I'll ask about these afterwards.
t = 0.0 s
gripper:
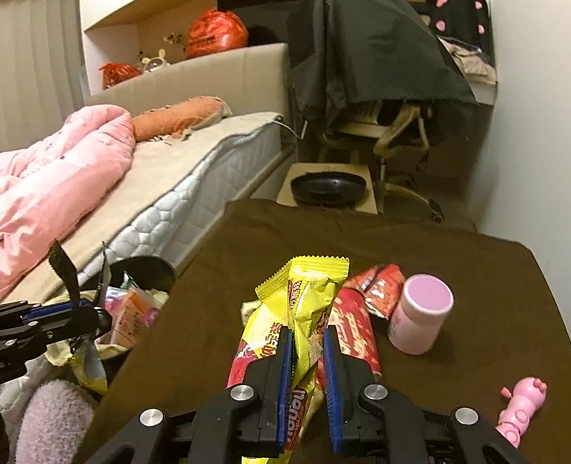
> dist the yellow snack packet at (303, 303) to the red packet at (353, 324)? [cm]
12.7 centimeters.
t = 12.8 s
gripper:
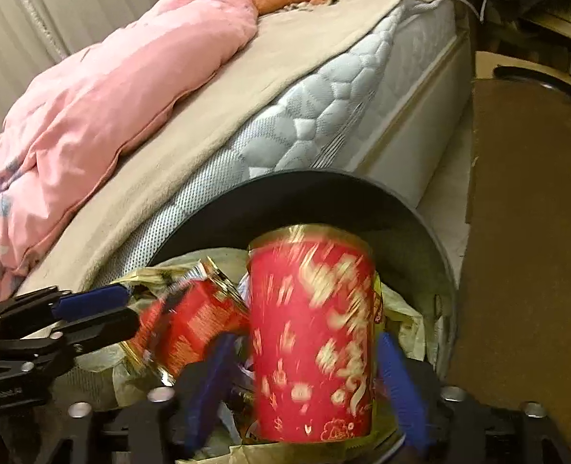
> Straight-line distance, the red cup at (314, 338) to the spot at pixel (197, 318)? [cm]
8.5 centimeters.
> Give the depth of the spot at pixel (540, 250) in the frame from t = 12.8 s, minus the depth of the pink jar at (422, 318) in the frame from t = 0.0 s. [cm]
-13.9 centimeters.
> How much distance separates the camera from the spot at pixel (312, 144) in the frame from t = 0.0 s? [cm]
163.2 centimeters.
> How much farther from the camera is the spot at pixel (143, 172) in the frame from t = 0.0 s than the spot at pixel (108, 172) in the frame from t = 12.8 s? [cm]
49.1 centimeters.
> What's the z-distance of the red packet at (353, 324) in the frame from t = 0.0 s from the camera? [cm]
23.3 centimeters.
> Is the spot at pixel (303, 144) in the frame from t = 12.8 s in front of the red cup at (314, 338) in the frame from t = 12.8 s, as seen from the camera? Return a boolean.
False
